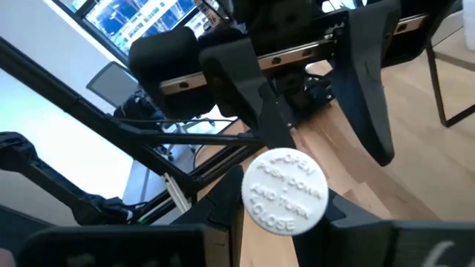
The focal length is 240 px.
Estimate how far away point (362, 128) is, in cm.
12.0
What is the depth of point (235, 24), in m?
0.147
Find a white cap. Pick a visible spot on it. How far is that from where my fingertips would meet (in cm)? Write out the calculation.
Where the fingertips would meet: at (265, 174), depth ≈ 10.9 cm
White cap: at (284, 190), depth ≈ 6.6 cm
Forward = object depth − fingertip depth = 6.6 − 10.9 = -4.3 cm
Right of the fingertips ≈ 0.1 cm
Down from the fingertips ≈ -0.3 cm
Total distance = √(forward² + right² + down²) = √((-4.3)² + 0.1² + (-0.3)²) = 4.3 cm
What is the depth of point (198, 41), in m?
0.143
